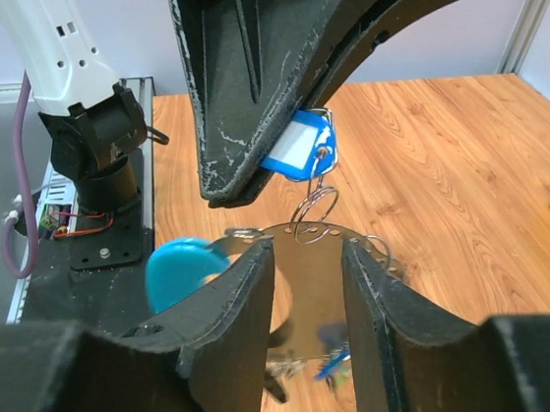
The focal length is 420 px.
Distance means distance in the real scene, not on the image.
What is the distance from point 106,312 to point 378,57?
2.117 feet

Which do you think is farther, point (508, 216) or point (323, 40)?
point (508, 216)

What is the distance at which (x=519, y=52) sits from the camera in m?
0.825

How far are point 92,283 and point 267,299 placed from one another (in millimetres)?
368

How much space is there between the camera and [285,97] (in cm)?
13.2

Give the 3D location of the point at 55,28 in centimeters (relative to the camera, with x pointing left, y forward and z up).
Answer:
(18.0, 36.2, 14.7)

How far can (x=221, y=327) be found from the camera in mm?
76

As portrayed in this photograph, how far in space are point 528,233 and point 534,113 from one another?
0.324 meters

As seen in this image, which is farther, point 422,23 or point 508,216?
point 422,23

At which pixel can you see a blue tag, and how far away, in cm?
[298, 148], 13.6 cm

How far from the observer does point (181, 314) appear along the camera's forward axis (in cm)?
8.5

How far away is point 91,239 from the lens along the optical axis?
47.9cm

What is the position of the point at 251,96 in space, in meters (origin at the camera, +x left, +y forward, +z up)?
(0.007, 0.139, 0.036)

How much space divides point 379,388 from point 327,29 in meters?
0.099

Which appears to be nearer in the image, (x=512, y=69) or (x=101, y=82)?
(x=101, y=82)

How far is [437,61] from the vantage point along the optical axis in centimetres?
82.2

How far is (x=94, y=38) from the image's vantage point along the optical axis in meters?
0.691

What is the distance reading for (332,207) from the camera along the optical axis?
52.7 centimetres
